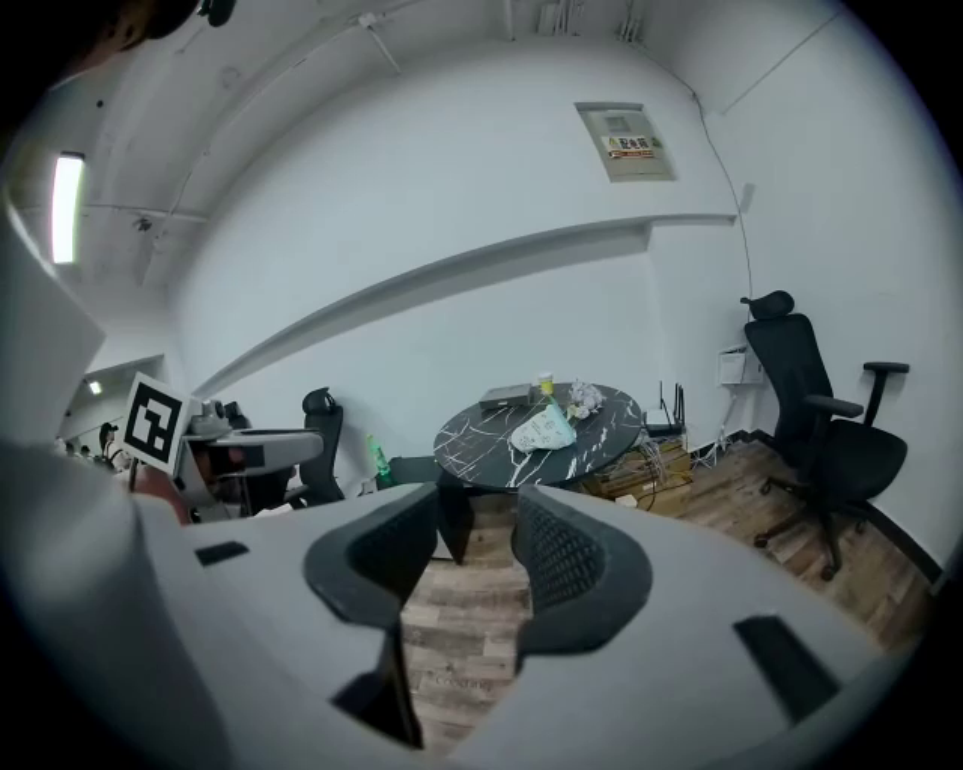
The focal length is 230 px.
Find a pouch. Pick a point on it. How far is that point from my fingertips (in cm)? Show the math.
Where the fingertips would meet: pixel (467, 486), depth ≈ 10.7 cm
Pouch: pixel (543, 430), depth ≈ 64.4 cm
Ahead = object depth - fingertip depth = 64.4 - 10.7 = 53.7 cm
Right of the fingertips ≈ 19.0 cm
Down from the fingertips ≈ 9.7 cm
Straight-line distance = √(ahead² + right² + down²) = √(53.7² + 19.0² + 9.7²) = 57.8 cm
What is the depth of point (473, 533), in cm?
120.0
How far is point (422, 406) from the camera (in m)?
1.382
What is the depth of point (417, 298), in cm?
122.2
